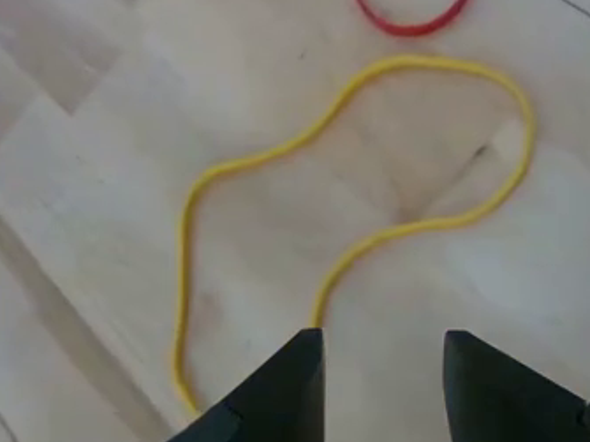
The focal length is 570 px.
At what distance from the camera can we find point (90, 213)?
19.7 centimetres

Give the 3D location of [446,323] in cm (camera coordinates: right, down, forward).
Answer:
(4.0, 2.7, 14.6)

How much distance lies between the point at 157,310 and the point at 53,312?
0.132 ft

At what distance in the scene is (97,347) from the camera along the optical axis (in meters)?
0.183

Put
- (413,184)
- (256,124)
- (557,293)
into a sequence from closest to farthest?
(557,293)
(413,184)
(256,124)

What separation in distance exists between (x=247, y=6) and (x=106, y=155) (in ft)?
0.226

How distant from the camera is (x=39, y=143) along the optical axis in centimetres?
21.3

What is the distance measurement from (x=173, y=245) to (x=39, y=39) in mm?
105

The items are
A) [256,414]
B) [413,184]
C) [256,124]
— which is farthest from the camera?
[256,124]

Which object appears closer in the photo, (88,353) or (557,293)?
(557,293)

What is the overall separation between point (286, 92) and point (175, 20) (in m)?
0.054

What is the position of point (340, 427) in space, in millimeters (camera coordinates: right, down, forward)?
(12, 55, 149)

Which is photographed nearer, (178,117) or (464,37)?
(464,37)

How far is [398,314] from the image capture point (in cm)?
15.1

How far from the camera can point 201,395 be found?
0.166 m

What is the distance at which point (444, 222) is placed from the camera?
15.2cm

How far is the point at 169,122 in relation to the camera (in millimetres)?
194

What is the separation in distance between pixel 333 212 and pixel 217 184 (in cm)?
4.0

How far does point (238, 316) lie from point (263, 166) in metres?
0.046

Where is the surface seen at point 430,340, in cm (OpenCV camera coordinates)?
(3.6, 3.1, 14.6)

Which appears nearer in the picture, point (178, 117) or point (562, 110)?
point (562, 110)

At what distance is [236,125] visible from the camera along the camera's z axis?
184 mm

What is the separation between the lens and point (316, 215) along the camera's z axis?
16.6 centimetres
